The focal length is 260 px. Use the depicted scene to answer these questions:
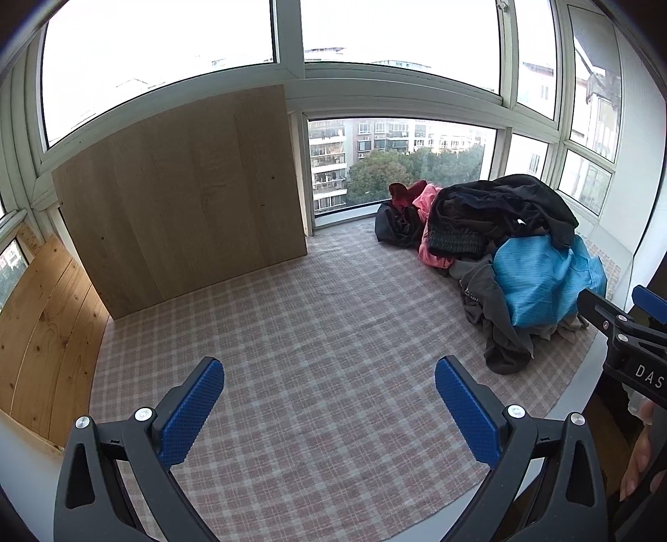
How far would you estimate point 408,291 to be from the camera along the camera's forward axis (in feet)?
1.739

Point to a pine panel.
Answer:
(46, 334)

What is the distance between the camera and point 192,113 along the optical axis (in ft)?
1.186

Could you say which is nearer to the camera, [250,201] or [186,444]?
[186,444]

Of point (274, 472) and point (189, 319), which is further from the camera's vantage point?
point (189, 319)

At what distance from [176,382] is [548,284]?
685 millimetres

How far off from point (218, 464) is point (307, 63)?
80.4 cm

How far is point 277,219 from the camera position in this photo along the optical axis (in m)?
0.561

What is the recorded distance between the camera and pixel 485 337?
0.425 meters

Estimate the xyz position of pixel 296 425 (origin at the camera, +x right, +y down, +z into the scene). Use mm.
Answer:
(-49, 208, 335)

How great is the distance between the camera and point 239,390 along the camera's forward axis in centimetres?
37.8

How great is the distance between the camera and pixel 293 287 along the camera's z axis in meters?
0.553

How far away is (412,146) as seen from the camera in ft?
2.360

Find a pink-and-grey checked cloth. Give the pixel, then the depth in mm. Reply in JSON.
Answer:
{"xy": [292, 334], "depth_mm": 462}

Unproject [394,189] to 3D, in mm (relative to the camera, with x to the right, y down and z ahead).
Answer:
(202, -296, 747)

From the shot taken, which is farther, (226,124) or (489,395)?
(226,124)

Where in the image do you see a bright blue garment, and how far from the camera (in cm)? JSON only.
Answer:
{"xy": [542, 279], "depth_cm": 33.4}

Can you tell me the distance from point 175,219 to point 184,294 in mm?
188

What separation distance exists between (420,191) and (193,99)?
2.229 ft

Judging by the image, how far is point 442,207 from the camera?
0.539 metres

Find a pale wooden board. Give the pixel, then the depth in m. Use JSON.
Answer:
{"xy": [184, 196], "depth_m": 0.444}
